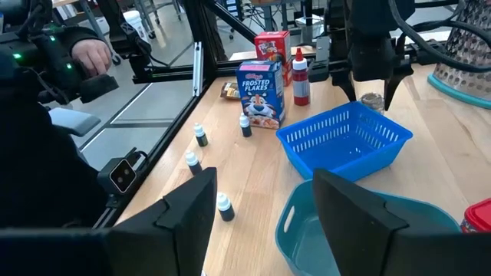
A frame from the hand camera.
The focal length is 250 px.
Operator: In this image, is the blue tray at 346,146 less than 660 mm from the tips of the fingers?
Robot: yes
